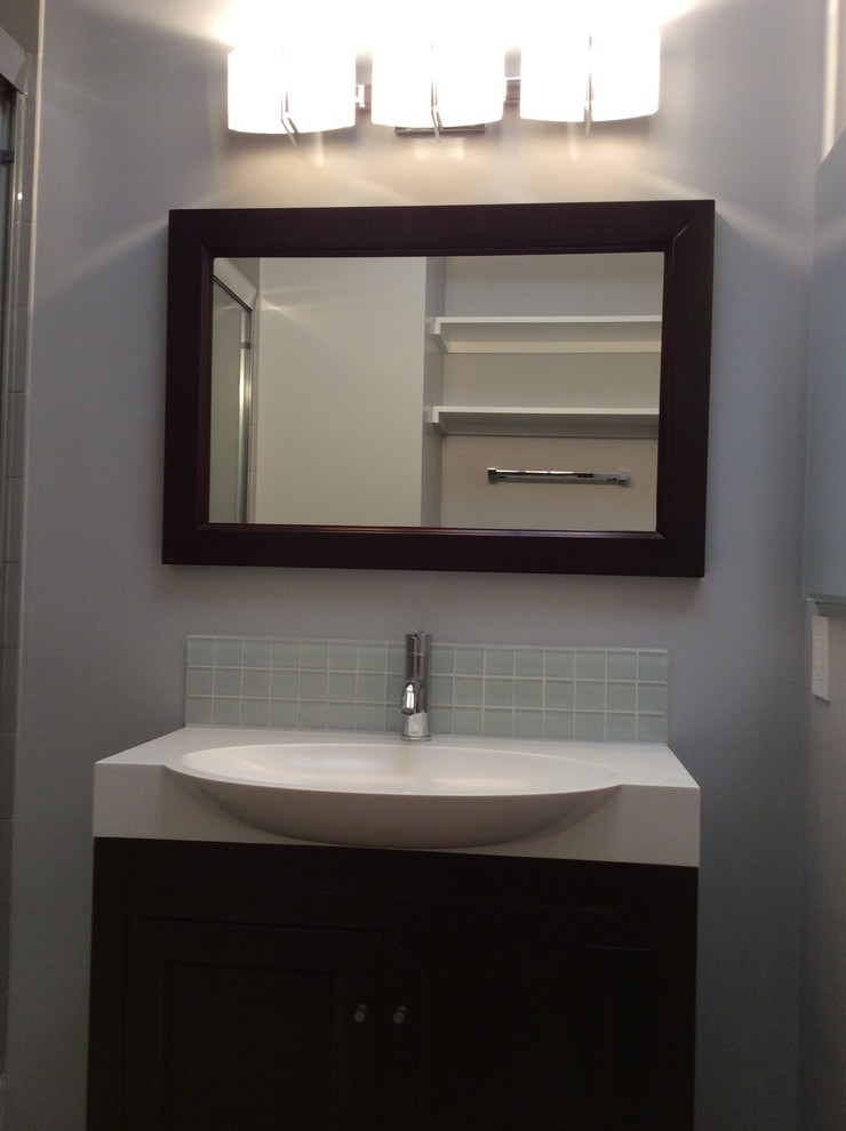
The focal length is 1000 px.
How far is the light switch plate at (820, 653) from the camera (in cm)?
160.2
